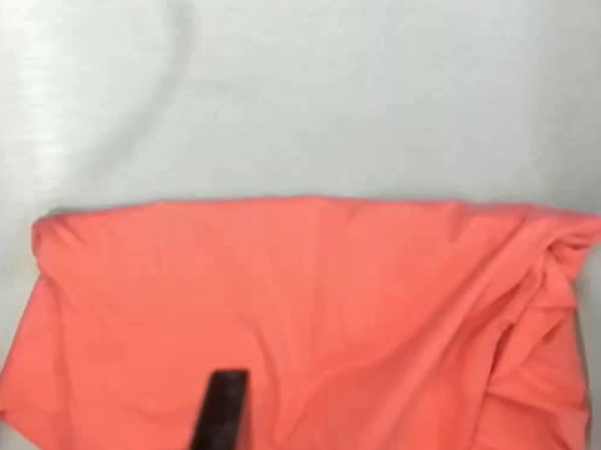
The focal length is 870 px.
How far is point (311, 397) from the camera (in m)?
0.623
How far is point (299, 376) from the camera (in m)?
0.622
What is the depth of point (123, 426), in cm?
63.2
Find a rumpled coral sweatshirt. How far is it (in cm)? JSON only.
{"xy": [335, 351], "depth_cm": 61.3}
